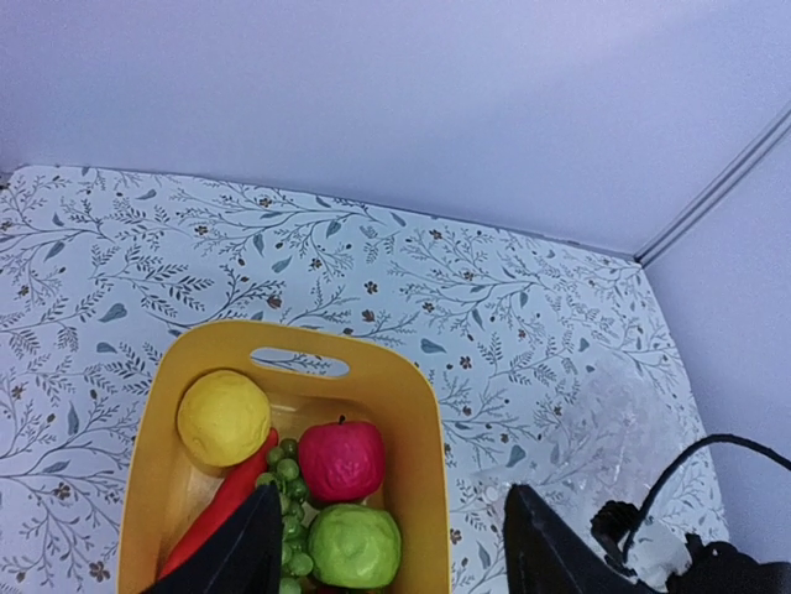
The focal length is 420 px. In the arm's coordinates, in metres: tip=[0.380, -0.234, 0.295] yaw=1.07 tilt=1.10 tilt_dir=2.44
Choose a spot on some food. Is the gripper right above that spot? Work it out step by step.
Food: at (224, 420)
Going straight down, the gripper lands at: (270, 532)
Error right in the image ≈ -0.050 m
Error up in the image ≈ 0.076 m
Image right, in the arm's axes = (cos(yaw), sin(yaw)) = (cos(1.07), sin(1.07)) = (0.480, 0.877)
Image up, in the arm's axes = (-sin(yaw), cos(yaw)) = (-0.877, 0.480)
Move = error right · image right + error up · image up = -0.050 · (0.480, 0.877) + 0.076 · (-0.877, 0.480) = (-0.091, -0.007) m
Target = tip + move = (0.380, -0.234) + (-0.091, -0.007) = (0.289, -0.241) m
Length of the move = √((-0.091)² + (-0.007)²) = 0.091 m
Lined up (within 0.02 m)? 0.091 ≥ 0.02, so no
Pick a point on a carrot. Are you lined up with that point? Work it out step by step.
Carrot: at (237, 488)
Going straight down, the gripper lands at: (270, 532)
Error right in the image ≈ -0.033 m
Error up in the image ≈ 0.032 m
Image right, in the arm's axes = (cos(yaw), sin(yaw)) = (cos(1.07), sin(1.07)) = (0.480, 0.877)
Image up, in the arm's axes = (-sin(yaw), cos(yaw)) = (-0.877, 0.480)
Move = error right · image right + error up · image up = -0.033 · (0.480, 0.877) + 0.032 · (-0.877, 0.480) = (-0.044, -0.014) m
Target = tip + move = (0.380, -0.234) + (-0.044, -0.014) = (0.336, -0.248) m
Length of the move = √((-0.044)² + (-0.014)²) = 0.046 m
Lined up (within 0.02 m)? 0.046 ≥ 0.02, so no
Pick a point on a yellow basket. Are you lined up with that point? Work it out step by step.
Yellow basket: at (383, 390)
Going straight down, the gripper lands at: (270, 532)
Error right in the image ≈ 0.076 m
Error up in the image ≈ 0.123 m
Image right, in the arm's axes = (cos(yaw), sin(yaw)) = (cos(1.07), sin(1.07)) = (0.480, 0.877)
Image up, in the arm's axes = (-sin(yaw), cos(yaw)) = (-0.877, 0.480)
Move = error right · image right + error up · image up = 0.076 · (0.480, 0.877) + 0.123 · (-0.877, 0.480) = (-0.071, 0.126) m
Target = tip + move = (0.380, -0.234) + (-0.071, 0.126) = (0.309, -0.108) m
Length of the move = √((-0.071)² + 0.126²) = 0.145 m
Lined up (within 0.02 m)? 0.145 ≥ 0.02, so no
